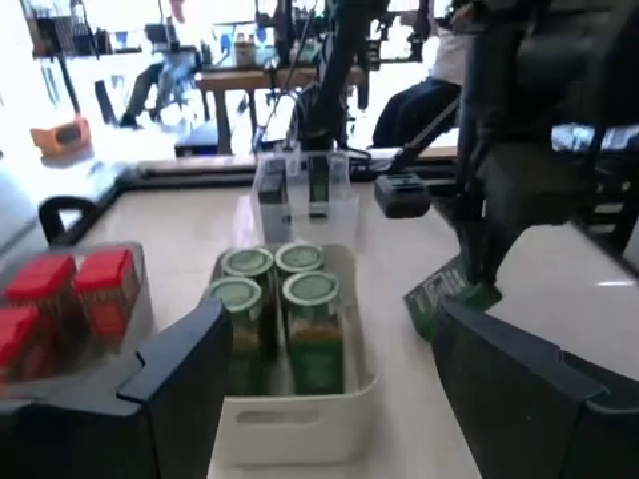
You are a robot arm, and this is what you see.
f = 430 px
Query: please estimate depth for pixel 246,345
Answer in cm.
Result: 32.4 centimetres
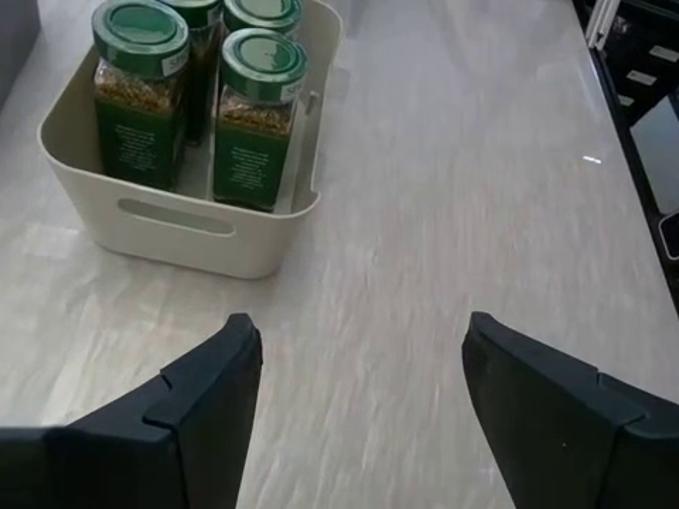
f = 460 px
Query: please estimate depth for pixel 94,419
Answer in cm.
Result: 5.8 centimetres
